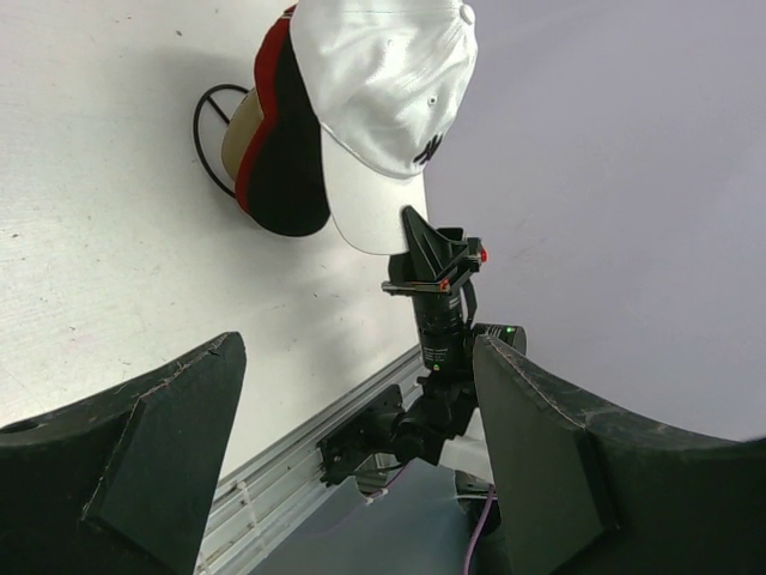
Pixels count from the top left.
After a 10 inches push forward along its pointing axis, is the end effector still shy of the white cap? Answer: Yes.
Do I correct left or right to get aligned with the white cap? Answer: right
